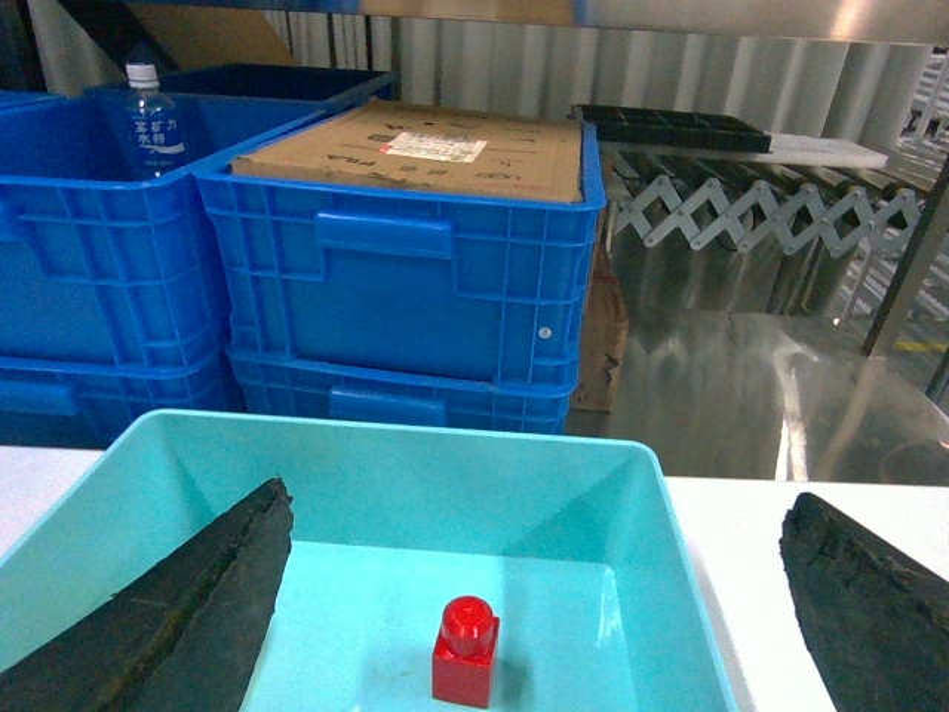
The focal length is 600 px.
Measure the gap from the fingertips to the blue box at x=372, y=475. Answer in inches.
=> 11.5 inches
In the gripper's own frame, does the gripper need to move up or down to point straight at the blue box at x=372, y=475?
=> Down
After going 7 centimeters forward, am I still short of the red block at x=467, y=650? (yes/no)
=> Yes
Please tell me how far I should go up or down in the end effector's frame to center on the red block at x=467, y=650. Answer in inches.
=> Down by 7.9 inches
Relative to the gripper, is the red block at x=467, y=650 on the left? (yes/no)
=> Yes
